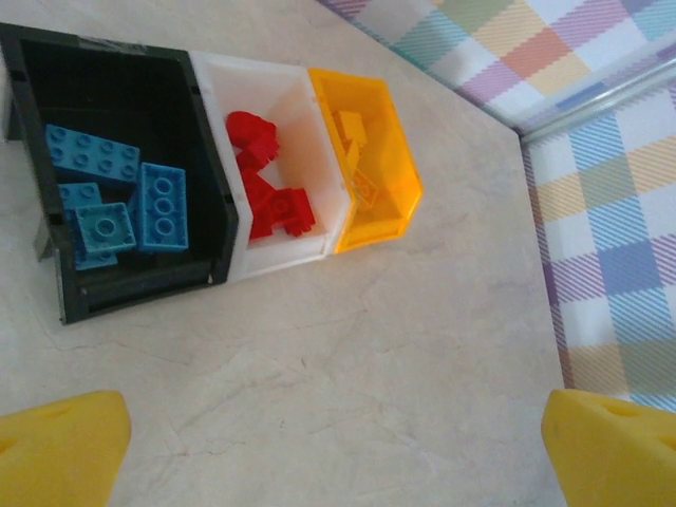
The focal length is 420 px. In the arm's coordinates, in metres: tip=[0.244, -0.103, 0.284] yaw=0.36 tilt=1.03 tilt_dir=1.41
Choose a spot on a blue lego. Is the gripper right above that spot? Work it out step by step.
Blue lego: pixel (88, 157)
Spot straight below the gripper: (87, 418)
Gap right in the picture ~ -0.039 m
Gap up in the picture ~ 0.180 m
Picture right, in the arm's axes = (cos(yaw), sin(yaw)) = (cos(0.36), sin(0.36)) = (0.936, 0.352)
Picture up, in the arm's axes = (-sin(yaw), cos(yaw)) = (-0.352, 0.936)
Move = gap right * picture right + gap up * picture up = -0.039 * (0.936, 0.352) + 0.180 * (-0.352, 0.936) = (-0.100, 0.155) m
Goal = tip + move = (0.244, -0.103) + (-0.100, 0.155) = (0.144, 0.052) m
Length of the move = sqrt((-0.100)**2 + 0.155**2) = 0.184 m
Lined up (within 0.02 m)? 0.184 >= 0.02, so no
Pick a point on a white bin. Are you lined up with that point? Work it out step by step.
White bin: pixel (276, 92)
Spot straight below the gripper: (87, 418)
Gap right in the picture ~ 0.095 m
Gap up in the picture ~ 0.295 m
Picture right, in the arm's axes = (cos(yaw), sin(yaw)) = (cos(0.36), sin(0.36)) = (0.936, 0.352)
Picture up, in the arm's axes = (-sin(yaw), cos(yaw)) = (-0.352, 0.936)
Move = gap right * picture right + gap up * picture up = 0.095 * (0.936, 0.352) + 0.295 * (-0.352, 0.936) = (-0.015, 0.310) m
Goal = tip + move = (0.244, -0.103) + (-0.015, 0.310) = (0.229, 0.207) m
Length of the move = sqrt((-0.015)**2 + 0.310**2) = 0.310 m
Lined up (within 0.02 m)? 0.310 >= 0.02, so no
